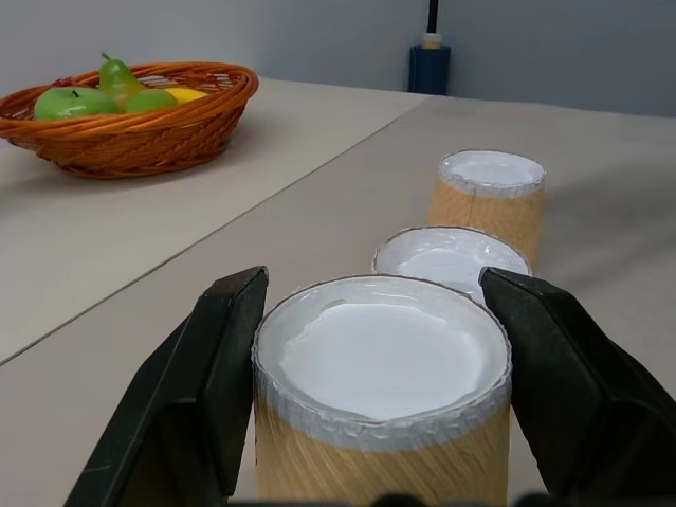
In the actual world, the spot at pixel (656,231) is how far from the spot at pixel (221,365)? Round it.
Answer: 35 cm or so.
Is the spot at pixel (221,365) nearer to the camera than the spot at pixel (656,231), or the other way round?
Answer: That would be the spot at pixel (221,365).
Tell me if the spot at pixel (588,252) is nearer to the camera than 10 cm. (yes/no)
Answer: No
